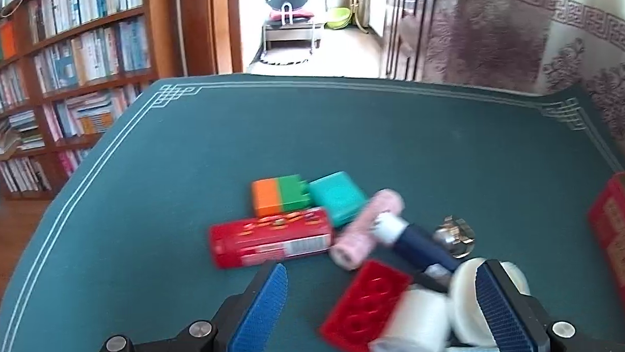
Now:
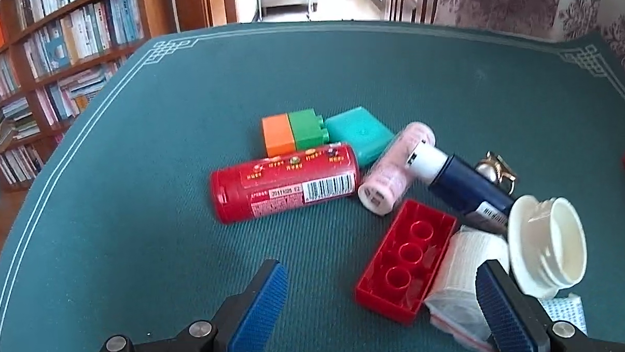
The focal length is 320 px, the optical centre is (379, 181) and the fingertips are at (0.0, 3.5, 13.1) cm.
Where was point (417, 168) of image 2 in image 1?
[380, 234]
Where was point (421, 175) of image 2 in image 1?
[383, 240]
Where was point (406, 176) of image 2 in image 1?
[371, 240]
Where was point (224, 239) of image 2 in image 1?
[217, 282]
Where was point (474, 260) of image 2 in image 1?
[418, 313]
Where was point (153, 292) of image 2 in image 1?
[156, 319]
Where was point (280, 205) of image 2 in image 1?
[266, 258]
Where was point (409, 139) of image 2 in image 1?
[376, 207]
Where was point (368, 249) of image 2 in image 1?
[335, 298]
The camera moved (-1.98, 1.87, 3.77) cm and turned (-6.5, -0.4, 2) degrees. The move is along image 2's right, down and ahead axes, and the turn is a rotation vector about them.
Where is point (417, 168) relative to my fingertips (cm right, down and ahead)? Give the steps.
Match in image 1: (380, 234)
Lens distortion: small
With the camera's turn undone = (380, 234) rotated by (6.5, 0.4, -2) degrees = (383, 197)
Disparity in x = 383 − 417 = -34 px
Pixels from centre = 383 − 379 = 4 px
Depth = (focal length × move right − pixels from centre × move ahead) ÷ disparity = (320 × (-1.98) − 4 × 3.77) ÷ (-34) = (-633.6 − 15.08) ÷ (-34) = -648.68 ÷ (-34) = 19.1 cm
Right of the camera = (x − centre x) × depth ÷ focal length = (417 − 379) × 19.1 ÷ 320 = 2.3 cm
Down from the camera = (y − centre y) × depth ÷ focal length = (168 − 181) × 19.1 ÷ 320 = -0.8 cm
Offset = (right, down, depth) − fingertips = (2.3, -0.8, 19.1) − (0.0, 3.5, 13.1) = (2.3, -4.3, 6.0) cm
Is that point where the fingertips would close? no
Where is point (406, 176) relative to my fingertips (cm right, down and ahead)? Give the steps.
Match in image 1: (371, 240)
Lens distortion: small
With the camera's turn undone = (371, 240) rotated by (6.5, 0.4, -2) degrees = (375, 203)
Disparity in x = 375 − 406 = -31 px
Pixels from centre = 375 − 379 = -4 px
Depth = (focal length × move right − pixels from centre × move ahead) ÷ disparity = (320 × (-1.98) − (-4) × 3.77) ÷ (-31) = (-633.6 − (-15.08)) ÷ (-31) = -618.52 ÷ (-31) = 20.0 cm
Right of the camera = (x − centre x) × depth ÷ focal length = (406 − 379) × 20.0 ÷ 320 = 1.7 cm
Down from the camera = (y − centre y) × depth ÷ focal length = (176 − 181) × 20.0 ÷ 320 = -0.3 cm
Offset = (right, down, depth) − fingertips = (1.7, -0.3, 20.0) − (0.0, 3.5, 13.1) = (1.7, -3.8, 6.9) cm
Is that point where the fingertips would close? no
